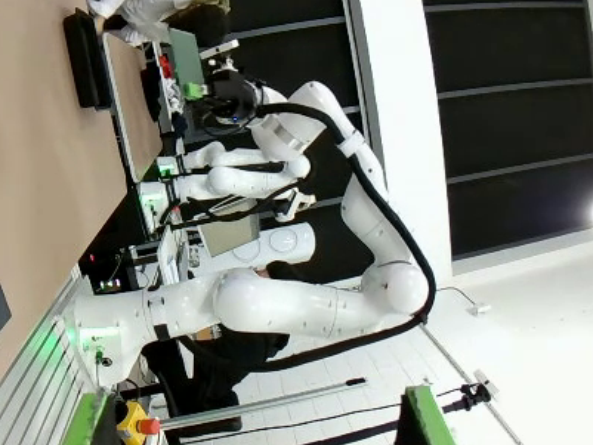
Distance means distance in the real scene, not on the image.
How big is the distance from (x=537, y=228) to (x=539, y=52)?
2003mm

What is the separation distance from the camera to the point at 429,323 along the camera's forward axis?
4.924 meters

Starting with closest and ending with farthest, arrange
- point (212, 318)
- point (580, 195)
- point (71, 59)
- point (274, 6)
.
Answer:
1. point (71, 59)
2. point (212, 318)
3. point (274, 6)
4. point (580, 195)

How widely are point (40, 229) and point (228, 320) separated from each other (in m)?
0.525

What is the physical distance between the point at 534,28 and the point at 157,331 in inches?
216.62

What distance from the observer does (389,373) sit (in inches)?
170.44

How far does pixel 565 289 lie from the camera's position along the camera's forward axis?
500.4 cm

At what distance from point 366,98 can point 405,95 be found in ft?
1.246

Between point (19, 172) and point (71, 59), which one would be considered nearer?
point (19, 172)

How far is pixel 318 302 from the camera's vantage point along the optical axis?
1023mm

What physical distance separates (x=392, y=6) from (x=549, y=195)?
2.855 meters

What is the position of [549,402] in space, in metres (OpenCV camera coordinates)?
(1.943, 1.338, 3.610)

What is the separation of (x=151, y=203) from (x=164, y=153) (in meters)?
0.890

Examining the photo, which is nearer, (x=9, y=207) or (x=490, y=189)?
(x=9, y=207)

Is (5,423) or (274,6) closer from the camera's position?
(5,423)

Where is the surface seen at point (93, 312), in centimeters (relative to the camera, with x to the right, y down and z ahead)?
(-40.2, 17.7, 100.2)

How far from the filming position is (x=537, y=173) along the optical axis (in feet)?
18.512

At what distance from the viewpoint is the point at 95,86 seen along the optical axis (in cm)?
87.0

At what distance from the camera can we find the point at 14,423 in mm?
630

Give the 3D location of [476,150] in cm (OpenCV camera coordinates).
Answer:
(191.6, -77.8, 545.1)

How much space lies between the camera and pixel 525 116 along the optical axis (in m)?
5.415

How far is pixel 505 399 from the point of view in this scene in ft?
12.326

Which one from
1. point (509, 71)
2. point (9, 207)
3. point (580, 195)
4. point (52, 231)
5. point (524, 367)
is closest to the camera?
point (9, 207)
